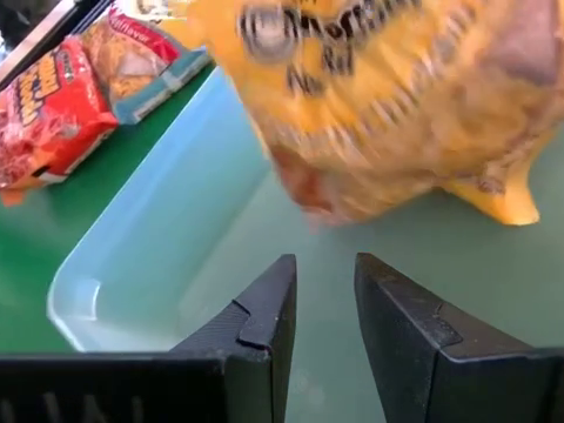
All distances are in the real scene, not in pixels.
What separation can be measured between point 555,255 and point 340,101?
4.49 inches

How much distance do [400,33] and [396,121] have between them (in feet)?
0.08

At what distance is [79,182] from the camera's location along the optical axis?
323mm

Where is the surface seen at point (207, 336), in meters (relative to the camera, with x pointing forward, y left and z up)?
(0.063, 0.012, -0.020)

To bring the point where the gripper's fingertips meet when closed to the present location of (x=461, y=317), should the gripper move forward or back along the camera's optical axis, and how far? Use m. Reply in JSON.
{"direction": "back", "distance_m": 0.039}

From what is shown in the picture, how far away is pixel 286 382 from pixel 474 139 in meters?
0.09

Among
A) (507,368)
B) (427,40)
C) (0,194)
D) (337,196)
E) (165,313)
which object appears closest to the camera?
(507,368)

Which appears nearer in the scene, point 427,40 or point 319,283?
point 427,40

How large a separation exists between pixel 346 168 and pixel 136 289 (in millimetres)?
129

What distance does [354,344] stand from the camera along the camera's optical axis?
17.3cm

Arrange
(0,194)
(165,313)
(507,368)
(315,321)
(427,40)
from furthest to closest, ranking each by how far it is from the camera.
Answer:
(0,194), (165,313), (315,321), (427,40), (507,368)

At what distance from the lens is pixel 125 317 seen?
195 millimetres

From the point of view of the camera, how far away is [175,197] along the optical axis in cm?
20.3

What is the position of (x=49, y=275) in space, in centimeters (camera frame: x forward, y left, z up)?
(28.0, 16.5, -4.6)

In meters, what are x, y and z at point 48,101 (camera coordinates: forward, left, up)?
(0.310, 0.183, 0.087)

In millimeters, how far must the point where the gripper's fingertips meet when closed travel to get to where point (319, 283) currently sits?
88

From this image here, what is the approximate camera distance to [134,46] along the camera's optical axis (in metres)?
0.30

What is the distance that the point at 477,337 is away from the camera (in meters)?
0.06

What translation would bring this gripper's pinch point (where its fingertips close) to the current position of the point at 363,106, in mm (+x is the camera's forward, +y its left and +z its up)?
(12, -10, 52)

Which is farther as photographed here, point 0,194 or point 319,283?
point 0,194

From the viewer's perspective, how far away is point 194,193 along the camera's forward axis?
21.3 cm

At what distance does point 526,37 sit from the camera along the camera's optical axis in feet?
0.31

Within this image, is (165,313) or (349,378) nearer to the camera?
(349,378)

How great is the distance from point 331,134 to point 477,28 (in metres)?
0.05

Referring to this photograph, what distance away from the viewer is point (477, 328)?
6.6 cm

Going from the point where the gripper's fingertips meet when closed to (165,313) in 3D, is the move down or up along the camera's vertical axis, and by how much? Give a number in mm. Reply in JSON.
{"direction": "down", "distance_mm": 37}

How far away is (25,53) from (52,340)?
373 millimetres
